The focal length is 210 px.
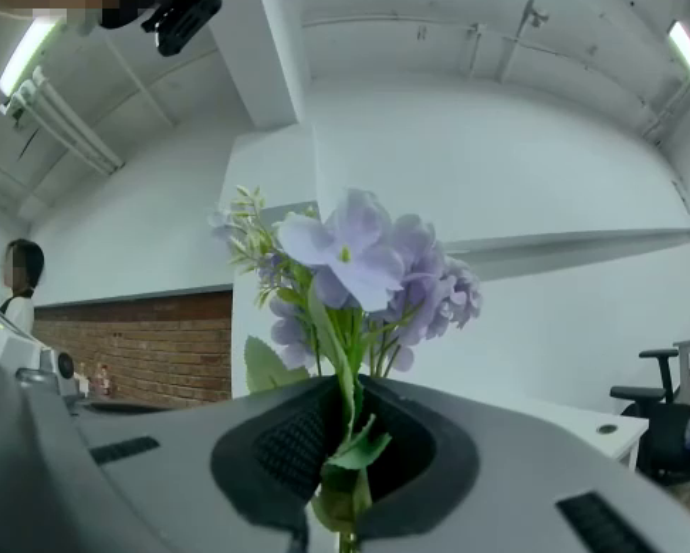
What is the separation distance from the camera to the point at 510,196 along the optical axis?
0.85 meters

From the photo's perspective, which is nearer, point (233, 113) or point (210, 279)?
point (210, 279)

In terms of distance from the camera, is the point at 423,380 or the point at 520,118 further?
the point at 520,118

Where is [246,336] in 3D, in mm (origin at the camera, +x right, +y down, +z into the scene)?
(-368, 223, 749)

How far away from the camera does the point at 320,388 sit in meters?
0.09

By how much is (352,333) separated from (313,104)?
1.64 metres

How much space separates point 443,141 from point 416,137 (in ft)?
0.51

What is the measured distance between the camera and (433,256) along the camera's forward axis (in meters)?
0.11

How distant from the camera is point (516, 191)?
2.822 ft

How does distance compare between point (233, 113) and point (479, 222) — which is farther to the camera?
point (233, 113)

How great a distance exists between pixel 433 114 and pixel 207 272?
5.166 feet

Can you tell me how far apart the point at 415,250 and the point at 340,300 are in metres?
0.05

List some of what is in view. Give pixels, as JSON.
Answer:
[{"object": "green stems", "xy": [348, 459]}, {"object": "blossoms", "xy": [358, 262]}]

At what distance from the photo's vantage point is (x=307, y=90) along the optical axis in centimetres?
128.4

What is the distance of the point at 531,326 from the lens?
0.80 meters

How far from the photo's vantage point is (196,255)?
94.8cm

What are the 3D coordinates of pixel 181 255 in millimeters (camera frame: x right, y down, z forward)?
(-853, -107, 960)

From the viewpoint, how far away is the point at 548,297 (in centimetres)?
82.5
